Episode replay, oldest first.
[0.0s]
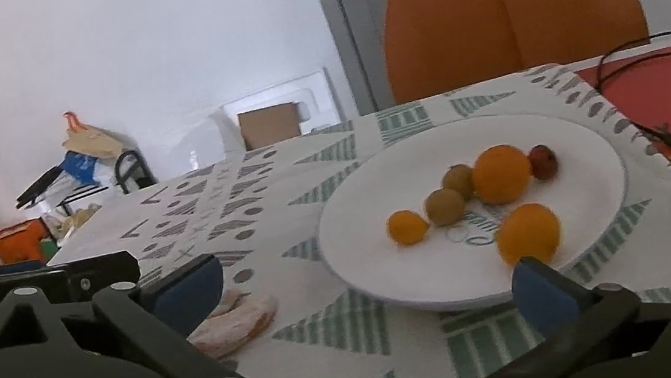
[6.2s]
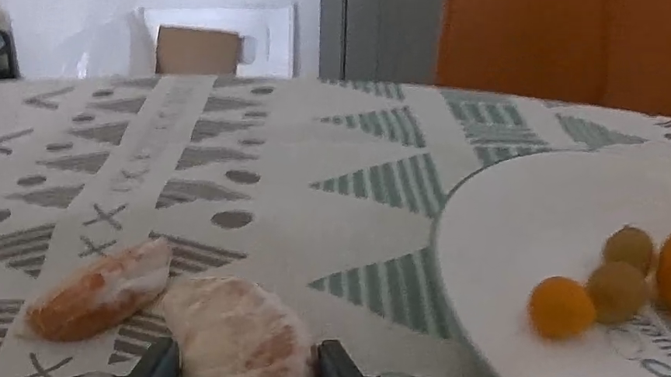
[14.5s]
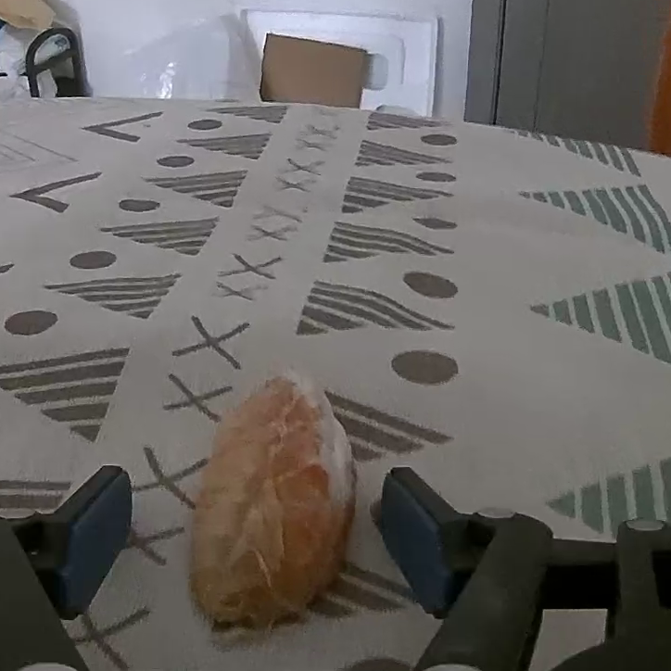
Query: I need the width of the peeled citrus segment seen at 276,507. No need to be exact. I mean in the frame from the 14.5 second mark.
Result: 0.03 meters or so.
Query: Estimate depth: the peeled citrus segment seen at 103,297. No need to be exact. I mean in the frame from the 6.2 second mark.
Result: 0.22 meters, roughly.
